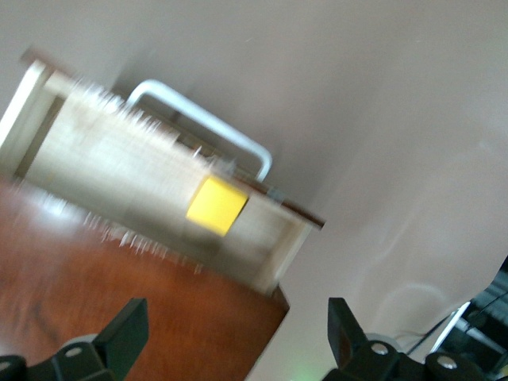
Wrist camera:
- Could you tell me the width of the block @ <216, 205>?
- about 5.4 centimetres
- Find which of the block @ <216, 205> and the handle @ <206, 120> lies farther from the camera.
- the handle
